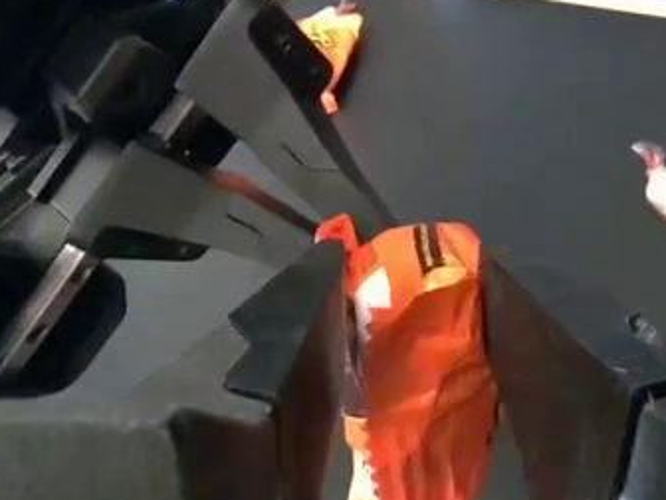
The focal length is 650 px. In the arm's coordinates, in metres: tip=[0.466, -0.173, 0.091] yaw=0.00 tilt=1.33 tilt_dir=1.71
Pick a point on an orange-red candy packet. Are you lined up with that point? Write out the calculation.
Orange-red candy packet: at (419, 387)
Spot straight below the gripper: (419, 275)
Gap right in the picture ≈ -0.005 m
Gap up in the picture ≈ -0.016 m
Picture right, in the arm's axes = (cos(yaw), sin(yaw)) = (cos(0.00), sin(0.00)) = (1.000, 0.000)
Picture up, in the arm's axes = (-sin(yaw), cos(yaw)) = (0.000, 1.000)
Move = gap right × picture right + gap up × picture up = -0.005 × (1.000, 0.000) + (-0.016) × (0.000, 1.000) = (-0.005, -0.016) m
New position = tip + move = (0.466, -0.173) + (-0.005, -0.016) = (0.461, -0.189) m
Distance to move = √((-0.005)² + (-0.016)²) = 0.017 m
Lined up (within 0.02 m)? 0.017 < 0.02, so yes
